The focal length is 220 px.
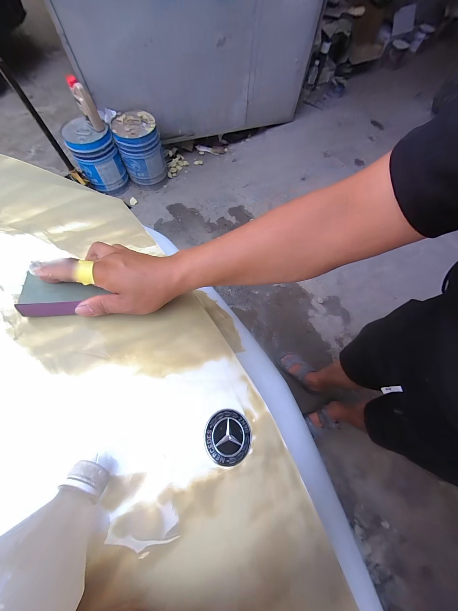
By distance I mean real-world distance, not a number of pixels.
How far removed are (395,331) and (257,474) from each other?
45.1cm

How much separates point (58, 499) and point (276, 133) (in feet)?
7.121

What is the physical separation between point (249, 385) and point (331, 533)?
0.962 feet

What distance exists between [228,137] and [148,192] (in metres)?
0.762

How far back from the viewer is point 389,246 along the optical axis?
0.231 m

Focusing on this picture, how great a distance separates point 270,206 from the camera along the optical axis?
4.971ft

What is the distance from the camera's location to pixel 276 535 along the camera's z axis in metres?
0.221

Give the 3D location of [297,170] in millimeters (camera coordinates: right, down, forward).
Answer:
(485, -956, 1548)

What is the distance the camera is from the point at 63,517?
147 millimetres

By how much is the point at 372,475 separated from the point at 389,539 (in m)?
0.201

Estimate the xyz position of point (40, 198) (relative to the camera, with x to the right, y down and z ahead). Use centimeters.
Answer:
(-32.7, -18.5, 37.9)

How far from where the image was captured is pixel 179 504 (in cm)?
20.5

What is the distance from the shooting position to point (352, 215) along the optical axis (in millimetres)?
215

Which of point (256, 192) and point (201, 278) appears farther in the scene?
point (256, 192)

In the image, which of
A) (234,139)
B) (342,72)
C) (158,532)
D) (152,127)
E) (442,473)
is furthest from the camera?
(342,72)

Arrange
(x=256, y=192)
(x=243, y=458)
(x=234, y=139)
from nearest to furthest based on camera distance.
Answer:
(x=243, y=458), (x=256, y=192), (x=234, y=139)

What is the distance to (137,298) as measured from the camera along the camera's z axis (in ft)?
0.811

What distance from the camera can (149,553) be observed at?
0.186 m

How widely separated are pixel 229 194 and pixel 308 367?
1264 millimetres

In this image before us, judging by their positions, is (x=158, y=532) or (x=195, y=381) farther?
(x=195, y=381)

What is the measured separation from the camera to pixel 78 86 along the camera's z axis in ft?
3.467

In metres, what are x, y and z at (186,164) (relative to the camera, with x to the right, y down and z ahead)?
(-0.320, -1.069, 1.652)

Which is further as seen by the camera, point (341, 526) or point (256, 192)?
point (256, 192)
